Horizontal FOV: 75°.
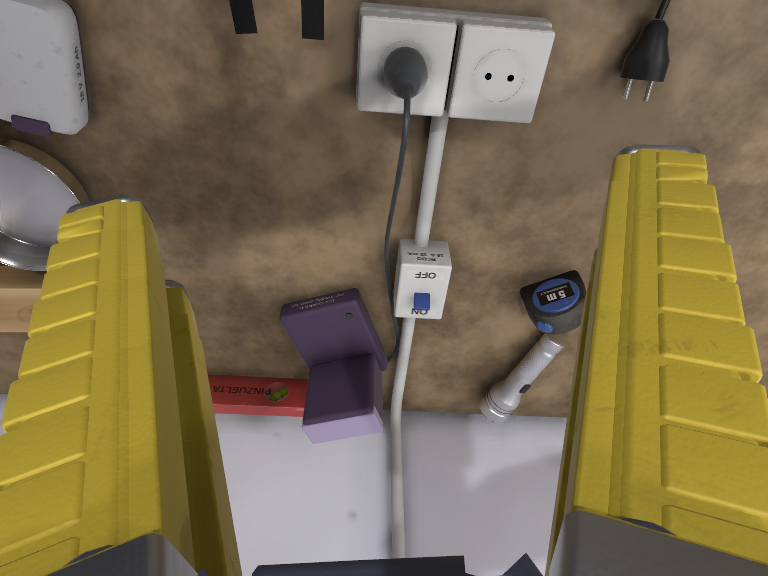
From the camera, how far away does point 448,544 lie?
63.8 cm

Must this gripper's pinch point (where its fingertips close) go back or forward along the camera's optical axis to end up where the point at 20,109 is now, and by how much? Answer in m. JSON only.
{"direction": "forward", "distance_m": 0.294}

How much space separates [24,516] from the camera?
0.212 ft

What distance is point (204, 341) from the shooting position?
0.682m

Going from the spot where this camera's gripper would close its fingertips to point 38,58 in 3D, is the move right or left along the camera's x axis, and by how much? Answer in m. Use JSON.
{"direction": "left", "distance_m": 0.284}

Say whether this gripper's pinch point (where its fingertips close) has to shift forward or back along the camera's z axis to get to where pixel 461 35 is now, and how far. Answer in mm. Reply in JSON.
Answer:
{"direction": "forward", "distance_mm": 255}

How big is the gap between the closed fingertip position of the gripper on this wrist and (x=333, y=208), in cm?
41.2

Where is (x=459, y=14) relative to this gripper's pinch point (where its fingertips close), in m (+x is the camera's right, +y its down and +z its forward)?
(0.063, -0.209, 0.264)

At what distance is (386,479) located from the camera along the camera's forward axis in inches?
27.53

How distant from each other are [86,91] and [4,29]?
71 mm

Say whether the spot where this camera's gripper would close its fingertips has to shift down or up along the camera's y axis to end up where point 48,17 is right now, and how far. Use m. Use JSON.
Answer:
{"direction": "up", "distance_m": 0.197}

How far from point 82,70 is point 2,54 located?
0.056 meters

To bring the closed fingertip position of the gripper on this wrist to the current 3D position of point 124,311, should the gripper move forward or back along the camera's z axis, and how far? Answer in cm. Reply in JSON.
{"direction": "back", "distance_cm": 4.9}

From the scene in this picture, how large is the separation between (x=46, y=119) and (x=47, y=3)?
97 mm

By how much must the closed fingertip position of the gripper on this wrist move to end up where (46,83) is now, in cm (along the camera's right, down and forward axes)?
(-28.6, -15.9, 27.9)

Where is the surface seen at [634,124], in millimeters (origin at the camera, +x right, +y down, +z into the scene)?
(245, -160, 489)

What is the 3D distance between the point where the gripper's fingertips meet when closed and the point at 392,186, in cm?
39.6

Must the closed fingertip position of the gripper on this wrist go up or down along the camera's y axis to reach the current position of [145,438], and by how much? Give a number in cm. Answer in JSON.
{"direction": "down", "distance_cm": 3.7}

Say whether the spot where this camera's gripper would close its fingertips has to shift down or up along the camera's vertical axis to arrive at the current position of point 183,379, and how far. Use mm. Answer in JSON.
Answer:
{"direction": "down", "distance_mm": 38}

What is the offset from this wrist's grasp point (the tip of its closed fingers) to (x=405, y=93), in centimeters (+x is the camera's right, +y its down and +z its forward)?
(1.7, -12.9, 22.6)
